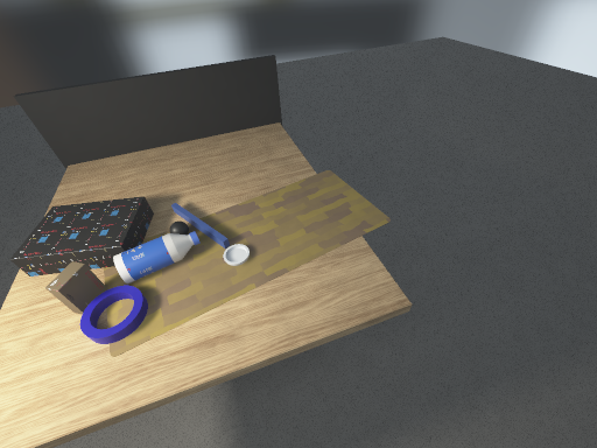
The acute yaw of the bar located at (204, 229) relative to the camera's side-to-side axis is 40°.
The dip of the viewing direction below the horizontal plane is 44°.
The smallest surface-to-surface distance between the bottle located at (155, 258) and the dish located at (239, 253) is 2 inches.
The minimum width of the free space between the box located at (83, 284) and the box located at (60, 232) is 2 inches.
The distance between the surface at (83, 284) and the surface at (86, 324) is 3 inches.
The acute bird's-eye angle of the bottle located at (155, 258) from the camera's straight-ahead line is 61°.
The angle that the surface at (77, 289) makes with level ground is 90°.
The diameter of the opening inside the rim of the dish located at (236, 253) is 2 inches.
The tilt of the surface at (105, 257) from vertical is 0°.
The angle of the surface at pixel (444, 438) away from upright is 90°.
